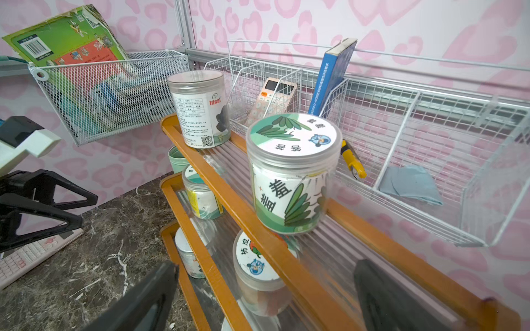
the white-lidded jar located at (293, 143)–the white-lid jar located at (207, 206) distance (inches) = 10.2
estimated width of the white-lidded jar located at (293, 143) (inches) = 2.9
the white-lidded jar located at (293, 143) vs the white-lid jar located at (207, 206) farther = white-lid jar
